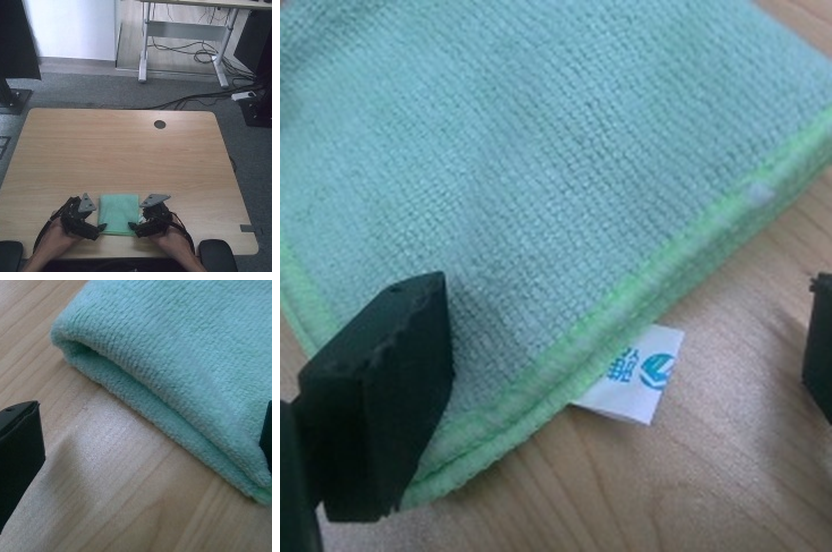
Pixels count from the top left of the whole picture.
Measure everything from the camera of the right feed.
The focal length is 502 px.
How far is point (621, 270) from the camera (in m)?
0.09
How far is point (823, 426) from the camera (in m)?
0.10
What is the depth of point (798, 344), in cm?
10.6
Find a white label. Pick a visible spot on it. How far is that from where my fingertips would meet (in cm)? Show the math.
Where the fingertips would meet: at (624, 304), depth ≈ 11.2 cm
White label: at (640, 371), depth ≈ 8.8 cm
Forward = object depth - fingertip depth = 8.8 - 11.2 = -2.4 cm
Right of the fingertips ≈ 0.1 cm
Down from the fingertips ≈ 1.0 cm
Straight-line distance = √(forward² + right² + down²) = √((-2.4)² + 0.1² + 1.0²) = 2.6 cm
